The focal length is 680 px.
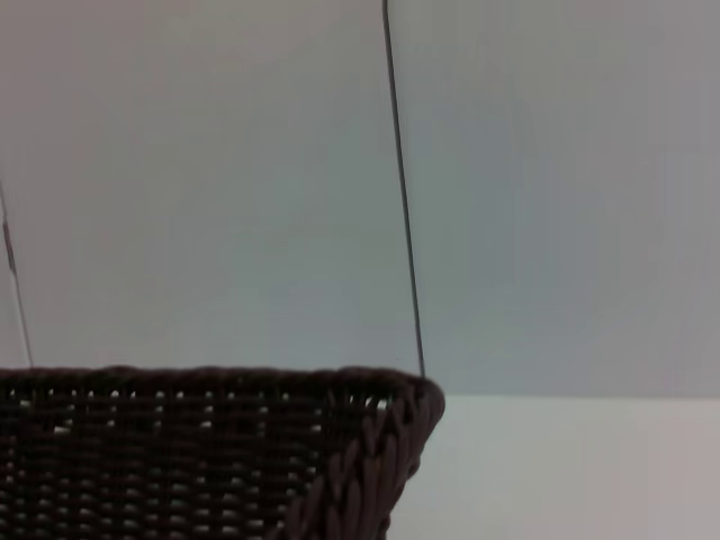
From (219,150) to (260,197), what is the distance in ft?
0.16

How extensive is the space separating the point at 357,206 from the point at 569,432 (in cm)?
21.8

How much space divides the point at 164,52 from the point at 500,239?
287 mm

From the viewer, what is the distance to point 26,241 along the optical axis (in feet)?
1.94

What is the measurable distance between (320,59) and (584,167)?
0.643 ft

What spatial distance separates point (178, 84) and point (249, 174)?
3.41 inches

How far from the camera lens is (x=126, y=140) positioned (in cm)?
54.4

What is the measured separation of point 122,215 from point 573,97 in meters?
0.36

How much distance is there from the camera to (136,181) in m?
0.55

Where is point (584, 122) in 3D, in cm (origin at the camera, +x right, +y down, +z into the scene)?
(13.9, -9.6, 43.9)

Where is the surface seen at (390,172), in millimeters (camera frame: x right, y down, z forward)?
(17, -71, 486)

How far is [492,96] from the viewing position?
452mm

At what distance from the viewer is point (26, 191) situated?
1.903ft

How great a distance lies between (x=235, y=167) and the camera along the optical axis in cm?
52.1

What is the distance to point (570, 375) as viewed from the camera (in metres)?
0.48

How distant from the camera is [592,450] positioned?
0.48 metres

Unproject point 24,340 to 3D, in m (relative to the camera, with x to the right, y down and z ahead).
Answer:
(-0.304, 0.061, 0.610)

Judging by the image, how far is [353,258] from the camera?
1.675 feet
